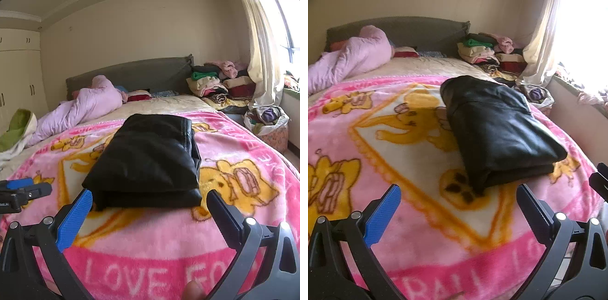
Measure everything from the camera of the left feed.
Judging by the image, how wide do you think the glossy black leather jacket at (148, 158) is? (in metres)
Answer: 0.207 m
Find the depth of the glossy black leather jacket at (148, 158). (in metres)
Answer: 0.238 m
